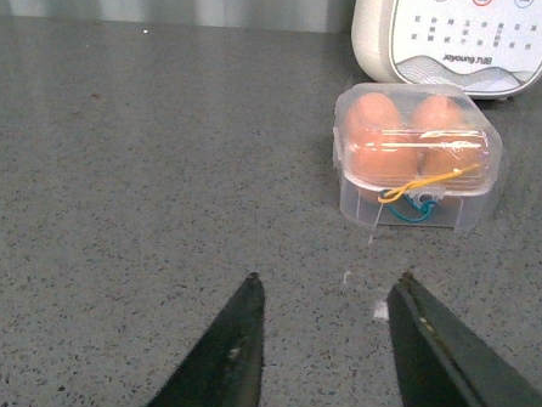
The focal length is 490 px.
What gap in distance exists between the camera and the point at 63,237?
30.0 centimetres

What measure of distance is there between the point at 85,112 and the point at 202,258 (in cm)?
24.4

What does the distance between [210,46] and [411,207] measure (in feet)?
1.438

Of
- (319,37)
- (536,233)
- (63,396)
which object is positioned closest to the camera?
(63,396)

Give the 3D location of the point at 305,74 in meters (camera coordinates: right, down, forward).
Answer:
(0.041, -0.152, 0.566)

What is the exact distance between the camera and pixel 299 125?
0.445 meters

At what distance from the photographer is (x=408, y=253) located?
299 millimetres

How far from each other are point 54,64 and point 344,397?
0.513m

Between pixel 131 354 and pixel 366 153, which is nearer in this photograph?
pixel 131 354

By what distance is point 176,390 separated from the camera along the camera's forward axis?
2.65 inches

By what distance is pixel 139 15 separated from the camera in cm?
73.3

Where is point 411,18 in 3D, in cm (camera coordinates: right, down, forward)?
(13.1, -17.2, 44.3)

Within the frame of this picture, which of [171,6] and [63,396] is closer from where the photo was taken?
[63,396]

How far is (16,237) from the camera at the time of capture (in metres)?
0.298

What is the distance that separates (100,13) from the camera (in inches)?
28.94

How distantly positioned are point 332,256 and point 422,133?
0.096 m

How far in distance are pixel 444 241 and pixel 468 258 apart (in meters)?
0.019

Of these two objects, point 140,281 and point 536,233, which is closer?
point 140,281

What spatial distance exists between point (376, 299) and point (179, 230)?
0.422 feet

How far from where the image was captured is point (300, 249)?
298 millimetres

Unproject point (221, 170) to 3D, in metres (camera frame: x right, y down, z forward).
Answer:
(-0.037, -0.025, 0.372)

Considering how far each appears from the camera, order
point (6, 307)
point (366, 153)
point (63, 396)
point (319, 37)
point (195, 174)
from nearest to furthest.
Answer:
point (63, 396) → point (6, 307) → point (366, 153) → point (195, 174) → point (319, 37)

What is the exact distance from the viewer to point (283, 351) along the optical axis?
234 mm
